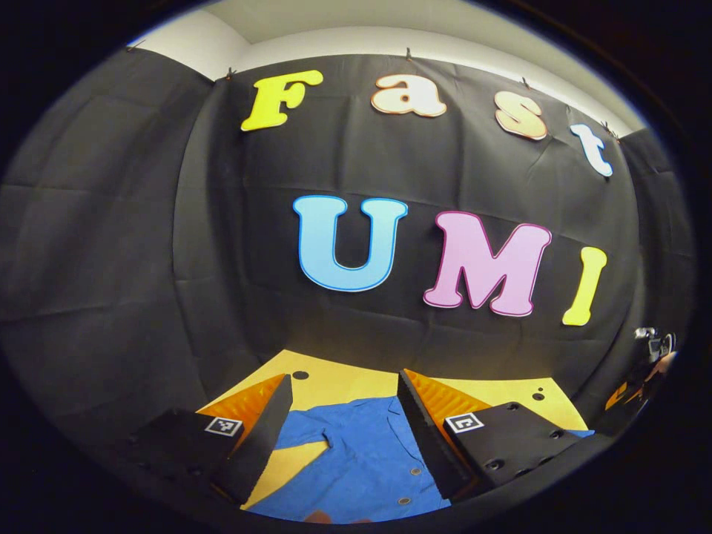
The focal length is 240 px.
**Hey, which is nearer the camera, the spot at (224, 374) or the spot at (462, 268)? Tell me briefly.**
The spot at (462, 268), by the look of it.

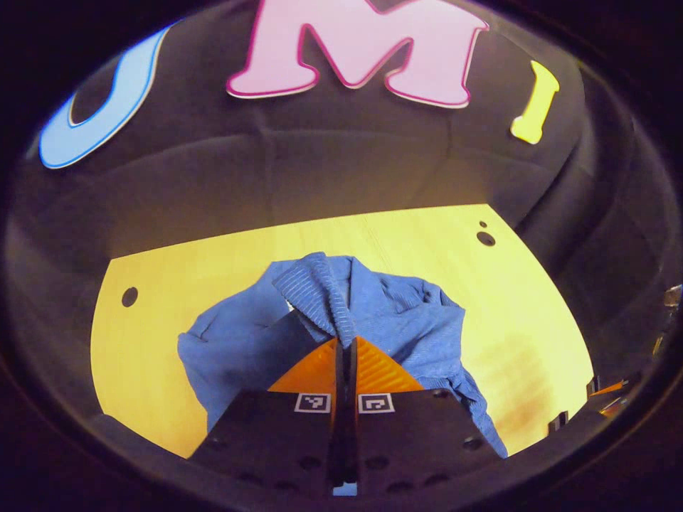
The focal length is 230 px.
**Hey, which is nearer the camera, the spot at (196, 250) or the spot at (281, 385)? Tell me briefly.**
The spot at (281, 385), by the look of it.

